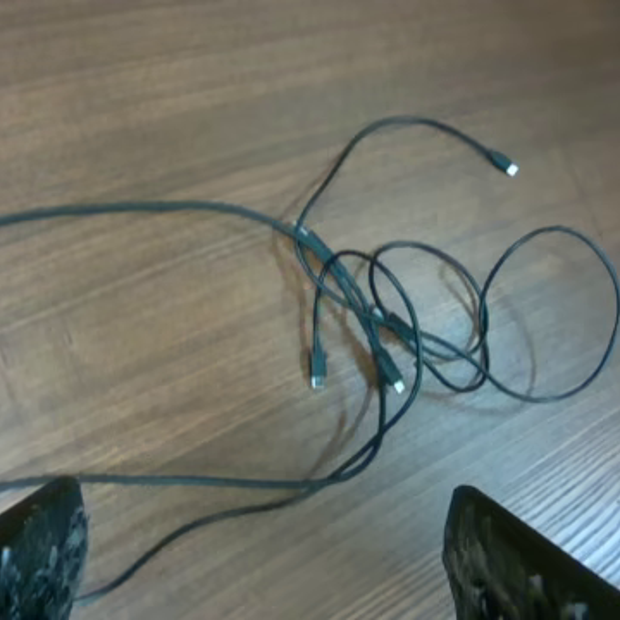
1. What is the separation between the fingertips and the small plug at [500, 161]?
approx. 44.3 centimeters
